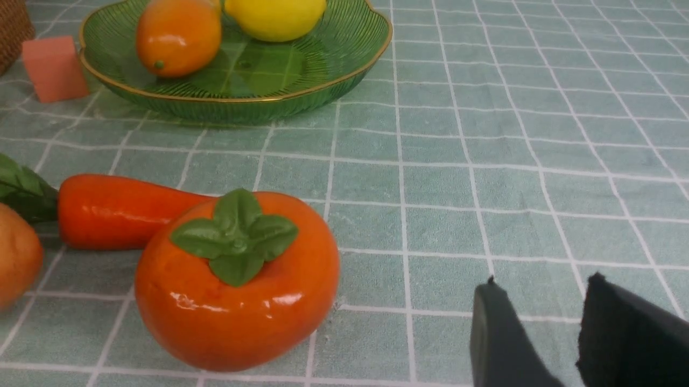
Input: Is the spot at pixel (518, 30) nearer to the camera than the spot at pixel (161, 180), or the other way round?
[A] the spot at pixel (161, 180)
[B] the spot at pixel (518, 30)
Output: A
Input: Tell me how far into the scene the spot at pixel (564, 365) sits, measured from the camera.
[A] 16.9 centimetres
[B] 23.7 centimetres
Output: B
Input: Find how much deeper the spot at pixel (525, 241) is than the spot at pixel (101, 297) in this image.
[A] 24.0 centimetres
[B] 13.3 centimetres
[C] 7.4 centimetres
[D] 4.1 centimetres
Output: D
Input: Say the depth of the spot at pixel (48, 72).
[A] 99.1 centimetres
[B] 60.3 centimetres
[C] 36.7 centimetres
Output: C
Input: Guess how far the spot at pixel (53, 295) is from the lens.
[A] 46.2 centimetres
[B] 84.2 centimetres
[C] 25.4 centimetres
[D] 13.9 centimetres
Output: C
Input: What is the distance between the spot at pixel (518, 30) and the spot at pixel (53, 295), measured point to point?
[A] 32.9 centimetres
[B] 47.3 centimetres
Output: B
